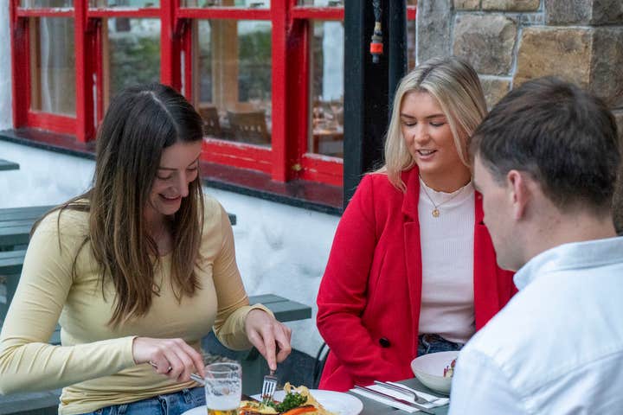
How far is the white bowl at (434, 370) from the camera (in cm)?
263.3
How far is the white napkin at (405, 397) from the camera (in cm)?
247.3
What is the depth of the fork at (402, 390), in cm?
251.0
